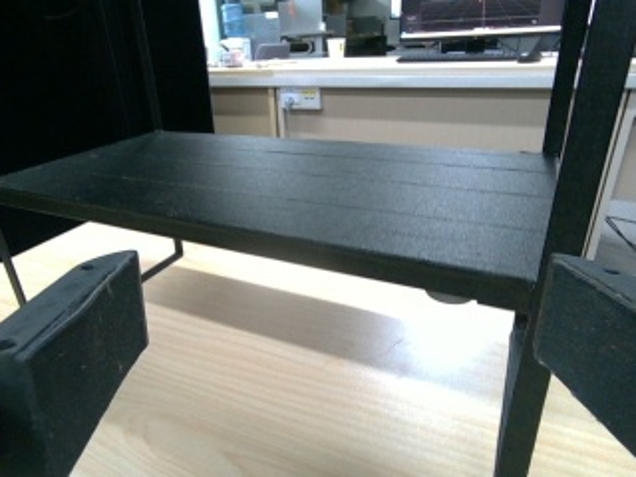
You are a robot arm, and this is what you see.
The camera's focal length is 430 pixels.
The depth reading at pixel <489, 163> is 26.7 centimeters.
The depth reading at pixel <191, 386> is 30.8 centimeters.
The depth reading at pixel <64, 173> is 29.0 centimeters.
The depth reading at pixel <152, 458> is 25.6 centimeters.
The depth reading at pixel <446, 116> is 139.5 centimeters.
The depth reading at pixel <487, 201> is 21.4 centimeters.
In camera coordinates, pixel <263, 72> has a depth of 155.5 centimeters.
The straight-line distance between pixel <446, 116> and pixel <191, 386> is 129.5 centimeters.
